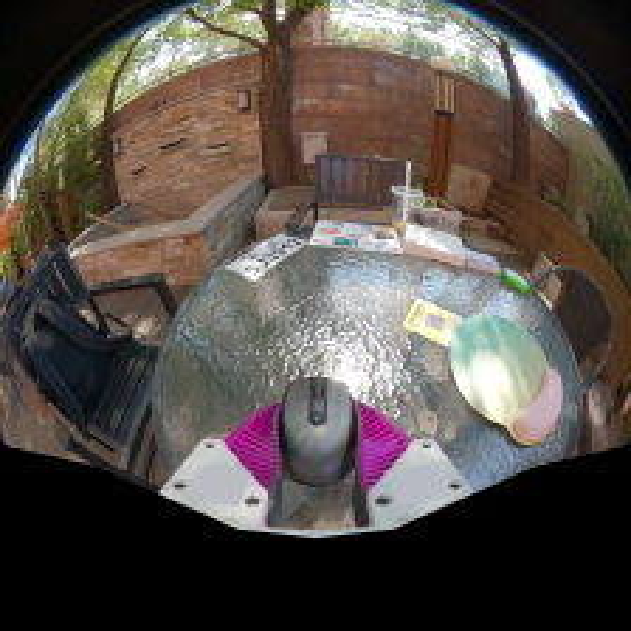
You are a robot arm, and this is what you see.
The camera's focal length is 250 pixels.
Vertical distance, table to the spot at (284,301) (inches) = 0.0
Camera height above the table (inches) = 9.8
